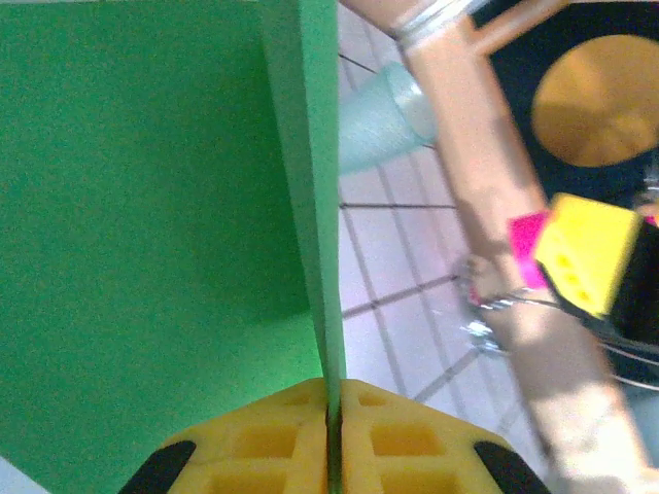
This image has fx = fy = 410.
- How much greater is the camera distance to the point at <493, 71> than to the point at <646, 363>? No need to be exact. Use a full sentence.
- The additional distance from the camera to the point at <493, 71>, beyond the point at <646, 363>, is 9 centimetres.
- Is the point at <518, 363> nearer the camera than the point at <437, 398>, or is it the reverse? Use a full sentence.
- When the point at <518, 363> and the point at <437, 398> are compared by distance to the camera, the closer is the point at <437, 398>.
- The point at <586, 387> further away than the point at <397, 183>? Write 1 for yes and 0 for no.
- 1
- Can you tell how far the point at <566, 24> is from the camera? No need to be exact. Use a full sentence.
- The distance from the camera to the point at <566, 24> comes out to 59 centimetres.
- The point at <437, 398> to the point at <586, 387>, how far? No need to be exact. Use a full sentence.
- Between the point at <437, 398> and the point at <586, 387>, the distance is 33 centimetres.
